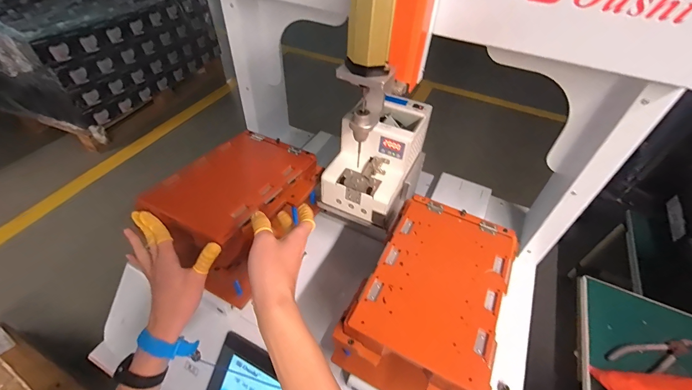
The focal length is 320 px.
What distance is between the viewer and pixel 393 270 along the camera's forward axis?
1.446 feet

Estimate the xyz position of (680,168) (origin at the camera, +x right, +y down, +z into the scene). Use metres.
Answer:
(1.397, -0.110, 1.353)

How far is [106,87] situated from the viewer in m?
1.779

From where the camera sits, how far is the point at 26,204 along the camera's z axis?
5.715 feet

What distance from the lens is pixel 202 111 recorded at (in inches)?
82.56

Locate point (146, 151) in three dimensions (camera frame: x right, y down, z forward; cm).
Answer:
(-112.3, -24.2, 182.5)

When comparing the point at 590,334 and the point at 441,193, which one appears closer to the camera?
the point at 590,334

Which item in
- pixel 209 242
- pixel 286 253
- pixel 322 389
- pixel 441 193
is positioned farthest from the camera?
pixel 441 193

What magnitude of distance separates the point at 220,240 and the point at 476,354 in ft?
1.134

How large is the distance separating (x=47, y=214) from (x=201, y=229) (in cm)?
161.7

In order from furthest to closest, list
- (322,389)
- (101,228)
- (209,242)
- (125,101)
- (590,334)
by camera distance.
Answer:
(125,101) → (101,228) → (590,334) → (209,242) → (322,389)

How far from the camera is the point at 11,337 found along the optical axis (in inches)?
38.45

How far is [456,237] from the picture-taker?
1.578 ft

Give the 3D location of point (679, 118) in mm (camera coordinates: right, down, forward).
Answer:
(1477, -338, 1434)

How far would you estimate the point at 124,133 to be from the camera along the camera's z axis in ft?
6.555

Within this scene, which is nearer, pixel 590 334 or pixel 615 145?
pixel 615 145

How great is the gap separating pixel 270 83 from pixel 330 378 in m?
0.621

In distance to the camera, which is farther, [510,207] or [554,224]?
[510,207]

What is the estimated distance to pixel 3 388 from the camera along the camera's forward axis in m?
0.889

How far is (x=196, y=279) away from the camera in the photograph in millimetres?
434

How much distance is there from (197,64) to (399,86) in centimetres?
223.9

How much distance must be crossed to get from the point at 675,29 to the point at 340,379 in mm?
597

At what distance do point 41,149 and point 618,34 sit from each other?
8.226ft
